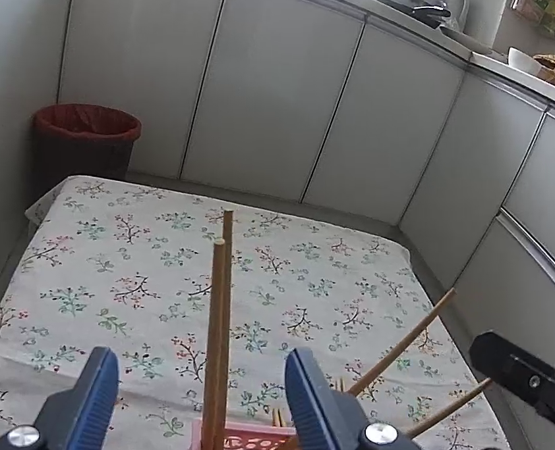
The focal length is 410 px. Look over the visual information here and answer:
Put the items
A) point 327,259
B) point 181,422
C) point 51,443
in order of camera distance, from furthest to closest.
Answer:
point 327,259 → point 181,422 → point 51,443

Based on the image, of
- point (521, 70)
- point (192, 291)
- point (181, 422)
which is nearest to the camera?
point (181, 422)

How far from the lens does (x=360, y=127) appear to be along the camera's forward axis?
1224mm

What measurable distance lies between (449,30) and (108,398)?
151.7 centimetres

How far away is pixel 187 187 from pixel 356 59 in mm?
634

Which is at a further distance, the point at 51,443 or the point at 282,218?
the point at 282,218

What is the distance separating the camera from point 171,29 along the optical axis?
95.3 centimetres

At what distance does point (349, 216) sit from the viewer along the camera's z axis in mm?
1392

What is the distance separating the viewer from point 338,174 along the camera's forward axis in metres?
1.298

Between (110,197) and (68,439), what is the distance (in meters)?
0.536

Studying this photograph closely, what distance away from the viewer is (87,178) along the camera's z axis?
0.583 meters

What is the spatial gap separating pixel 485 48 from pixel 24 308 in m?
1.475

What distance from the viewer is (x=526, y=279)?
886 millimetres

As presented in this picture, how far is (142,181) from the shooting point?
1132 millimetres

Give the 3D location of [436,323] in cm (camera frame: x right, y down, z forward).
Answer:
(24.9, 14.4, 57.9)

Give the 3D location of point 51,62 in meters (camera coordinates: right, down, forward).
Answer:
(-0.538, -0.421, 0.835)

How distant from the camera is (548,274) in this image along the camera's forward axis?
0.819 metres

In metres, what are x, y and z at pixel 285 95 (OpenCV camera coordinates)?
(0.032, -0.370, 1.121)

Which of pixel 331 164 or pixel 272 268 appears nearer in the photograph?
pixel 272 268

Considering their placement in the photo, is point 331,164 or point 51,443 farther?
point 331,164

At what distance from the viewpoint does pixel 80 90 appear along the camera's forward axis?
3.213ft

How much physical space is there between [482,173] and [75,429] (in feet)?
4.043

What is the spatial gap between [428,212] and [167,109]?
89.2 cm
